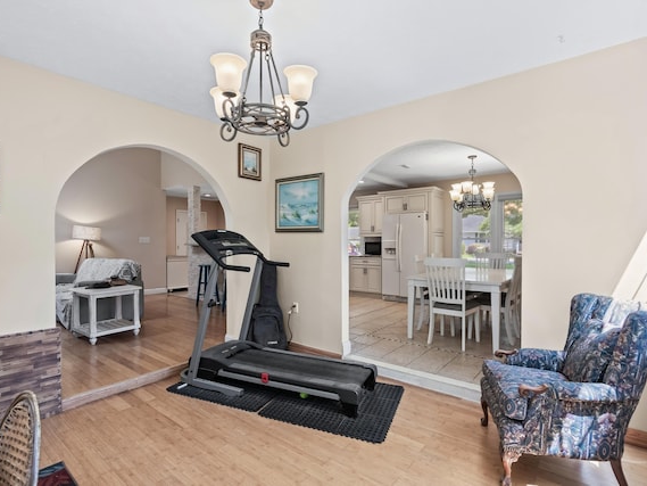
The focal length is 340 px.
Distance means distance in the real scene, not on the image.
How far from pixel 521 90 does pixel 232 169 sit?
2.80 meters

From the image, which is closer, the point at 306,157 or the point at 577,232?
the point at 577,232

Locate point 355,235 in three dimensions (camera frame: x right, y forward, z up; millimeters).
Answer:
(779, 8362, 196)

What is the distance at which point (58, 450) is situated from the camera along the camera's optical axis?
80.8 inches

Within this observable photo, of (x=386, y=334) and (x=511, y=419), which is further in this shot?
(x=386, y=334)

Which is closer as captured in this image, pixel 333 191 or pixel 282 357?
pixel 282 357

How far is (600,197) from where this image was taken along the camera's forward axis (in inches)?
90.9

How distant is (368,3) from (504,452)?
2479mm

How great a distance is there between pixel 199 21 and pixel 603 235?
2888mm

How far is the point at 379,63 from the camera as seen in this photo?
2.43 meters

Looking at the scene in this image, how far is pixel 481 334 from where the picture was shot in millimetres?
4428

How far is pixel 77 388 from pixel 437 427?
9.16 feet

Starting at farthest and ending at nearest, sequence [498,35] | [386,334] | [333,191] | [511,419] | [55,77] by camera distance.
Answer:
[386,334]
[333,191]
[55,77]
[498,35]
[511,419]

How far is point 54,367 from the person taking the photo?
2.49 meters

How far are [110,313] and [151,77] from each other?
3.38 metres

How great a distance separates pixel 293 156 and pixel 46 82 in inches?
89.4

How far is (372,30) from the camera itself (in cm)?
204

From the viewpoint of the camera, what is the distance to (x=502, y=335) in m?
4.29

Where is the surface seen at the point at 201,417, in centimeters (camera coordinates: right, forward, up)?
(-89, 246, -127)

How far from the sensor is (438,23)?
1980 millimetres

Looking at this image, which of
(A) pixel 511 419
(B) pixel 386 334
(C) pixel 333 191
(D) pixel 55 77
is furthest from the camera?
(B) pixel 386 334

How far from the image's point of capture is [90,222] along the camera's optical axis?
645 centimetres

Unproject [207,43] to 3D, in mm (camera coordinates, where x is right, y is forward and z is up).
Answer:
(-745, 2159, 1275)
